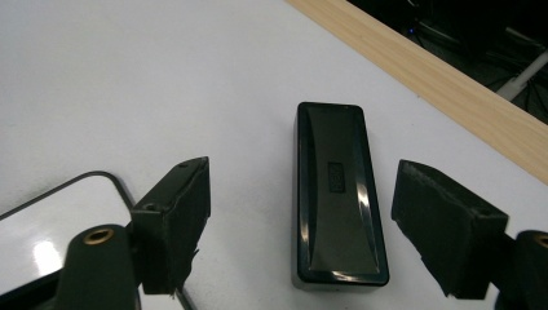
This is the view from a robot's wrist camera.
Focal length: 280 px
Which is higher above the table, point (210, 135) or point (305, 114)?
Point (305, 114).

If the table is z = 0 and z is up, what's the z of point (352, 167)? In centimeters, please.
2.8 cm.

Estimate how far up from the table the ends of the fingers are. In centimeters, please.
8.3 cm.

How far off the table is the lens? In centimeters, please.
18.1 cm.

